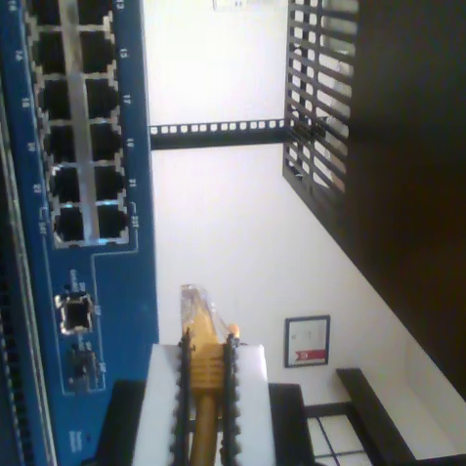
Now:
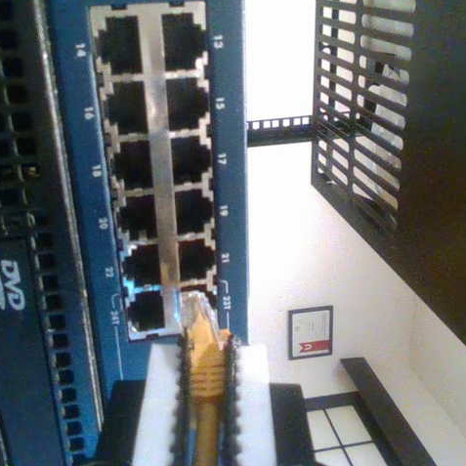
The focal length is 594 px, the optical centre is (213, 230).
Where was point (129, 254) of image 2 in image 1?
[53, 174]
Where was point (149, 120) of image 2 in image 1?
[67, 64]
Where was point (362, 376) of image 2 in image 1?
[357, 386]
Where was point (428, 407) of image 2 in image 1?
[421, 420]
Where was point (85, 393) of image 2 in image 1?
[15, 285]
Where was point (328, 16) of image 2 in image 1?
[300, 20]
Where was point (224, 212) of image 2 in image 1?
[130, 144]
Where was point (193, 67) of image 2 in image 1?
[101, 23]
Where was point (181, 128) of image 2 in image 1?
[93, 71]
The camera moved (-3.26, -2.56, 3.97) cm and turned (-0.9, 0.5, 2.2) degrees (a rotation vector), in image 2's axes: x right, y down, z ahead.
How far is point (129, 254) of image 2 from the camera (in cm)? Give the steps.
Same point in image 1: (53, 174)
Lens distortion: small
Corrected for the turn = (53, 174) rotated by (0.9, -0.5, -2.2) degrees = (45, 171)
Parallax in x = 45 − 129 = -84 px
Pixels from centre = 45 − 213 = -168 px
Depth = (focal length × move right − pixels from centre × move ahead) ÷ parallax = (594 × (-3.26) − (-168) × 3.97) ÷ (-84) = (-1936.44 − (-666.96)) ÷ (-84) = -1269.48 ÷ (-84) = 15.1 cm
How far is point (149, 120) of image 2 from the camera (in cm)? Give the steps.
Same point in image 1: (67, 64)
Lens distortion: small
Corrected for the turn = (67, 64) rotated by (0.9, -0.5, -2.2) degrees = (54, 59)
Parallax in x = 54 − 149 = -95 px
Pixels from centre = 54 − 213 = -159 px
Depth = (focal length × move right − pixels from centre × move ahead) ÷ parallax = (594 × (-3.26) − (-159) × 3.97) ÷ (-95) = (-1936.44 − (-631.23)) ÷ (-95) = -1305.21 ÷ (-95) = 13.7 cm
